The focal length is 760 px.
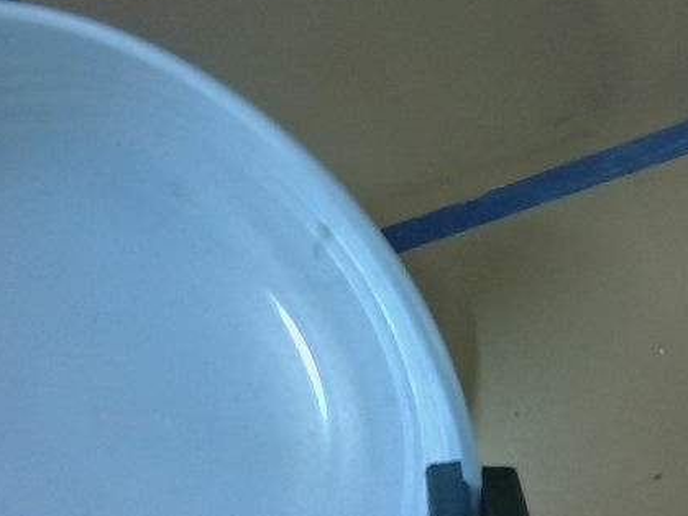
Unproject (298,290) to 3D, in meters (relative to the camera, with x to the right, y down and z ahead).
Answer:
(-0.014, 0.010, 0.239)

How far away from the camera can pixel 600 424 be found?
253 millimetres

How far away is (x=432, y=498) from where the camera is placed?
14.2 cm

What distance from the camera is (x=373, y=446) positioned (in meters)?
0.228

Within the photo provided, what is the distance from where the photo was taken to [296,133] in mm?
251

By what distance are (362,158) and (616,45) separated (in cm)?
8.7

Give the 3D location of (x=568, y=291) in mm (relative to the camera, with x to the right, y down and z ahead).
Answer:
(74, 11, 244)

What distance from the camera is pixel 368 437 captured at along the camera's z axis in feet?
0.752

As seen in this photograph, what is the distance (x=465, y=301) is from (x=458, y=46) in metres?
0.083

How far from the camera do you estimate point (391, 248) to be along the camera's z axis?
0.246 metres

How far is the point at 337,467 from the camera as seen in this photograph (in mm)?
242

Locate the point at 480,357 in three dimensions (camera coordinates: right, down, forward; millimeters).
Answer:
(46, 34, 255)

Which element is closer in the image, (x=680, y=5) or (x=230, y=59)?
(x=680, y=5)

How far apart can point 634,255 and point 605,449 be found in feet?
0.227

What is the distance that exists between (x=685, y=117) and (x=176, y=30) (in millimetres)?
165

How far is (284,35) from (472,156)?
0.072 meters

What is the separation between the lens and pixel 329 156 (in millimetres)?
250

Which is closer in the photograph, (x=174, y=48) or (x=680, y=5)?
(x=680, y=5)

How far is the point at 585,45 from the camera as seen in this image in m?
0.224

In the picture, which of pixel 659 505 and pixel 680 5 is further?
pixel 659 505

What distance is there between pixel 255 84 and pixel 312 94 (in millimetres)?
19
